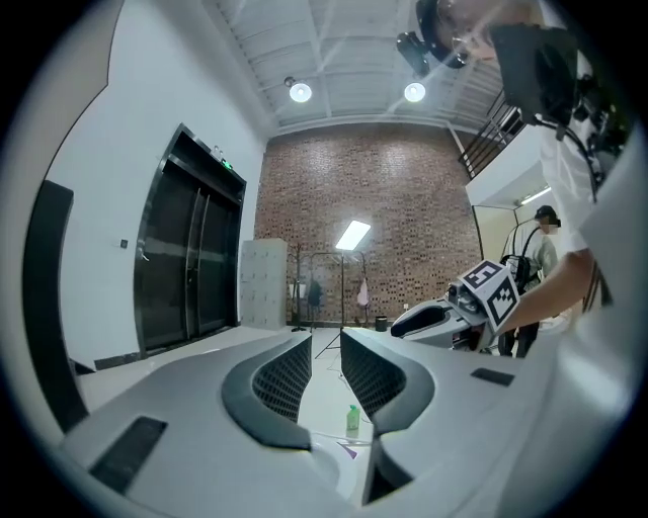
[request] What's the distance to point (319, 293) from the camera position? Answer in a sentence.
[reply] Its depth is about 2.9 m.
[request] What's the range from the camera to point (462, 221)? Tell me briefly.
[reply] 2.8 m from the camera.
[request] Point (288, 211): less than 4.9 m from camera?
[reply] Yep
[request] What's the distance from my viewpoint to point (387, 121)? Answer in a sentence.
[reply] Point (387, 121) sits about 3.4 m away.
[request] Quick sanity check: point (296, 122) more than 7.8 m out from the camera?
[reply] Nope
[request] Measured from the camera, is point (296, 173) farther than point (214, 197)?
[reply] Yep
[request] Estimate, in the real 3D scene, the distance from point (214, 197) to point (296, 173). Tell me briefly.
[reply] 2.1 m
